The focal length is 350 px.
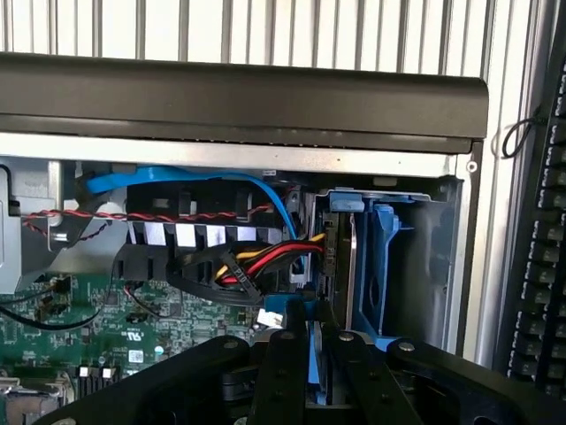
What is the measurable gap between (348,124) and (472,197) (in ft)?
0.226

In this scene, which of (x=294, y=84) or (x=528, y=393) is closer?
(x=528, y=393)

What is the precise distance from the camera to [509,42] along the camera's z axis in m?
0.325

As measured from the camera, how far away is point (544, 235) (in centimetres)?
30.8

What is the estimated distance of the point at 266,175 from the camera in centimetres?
19.4

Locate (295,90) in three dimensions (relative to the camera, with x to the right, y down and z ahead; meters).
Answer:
(0.006, -0.056, 0.155)

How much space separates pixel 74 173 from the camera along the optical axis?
0.589ft

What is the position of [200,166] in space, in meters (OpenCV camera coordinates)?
(-0.038, -0.023, 0.160)

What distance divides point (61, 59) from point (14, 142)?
0.044 m

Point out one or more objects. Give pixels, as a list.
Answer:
- blue drive cage (389,265)
- disk (312,342)

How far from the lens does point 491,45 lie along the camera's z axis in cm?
32.5

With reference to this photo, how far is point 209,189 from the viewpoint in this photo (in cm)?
22.6

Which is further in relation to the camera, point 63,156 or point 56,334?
point 56,334

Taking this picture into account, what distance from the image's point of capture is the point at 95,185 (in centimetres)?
18.1

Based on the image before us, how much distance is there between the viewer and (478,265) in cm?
34.2

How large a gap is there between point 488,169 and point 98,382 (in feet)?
1.387

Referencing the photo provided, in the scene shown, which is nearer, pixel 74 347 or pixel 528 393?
pixel 528 393

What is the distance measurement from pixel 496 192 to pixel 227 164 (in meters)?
0.296
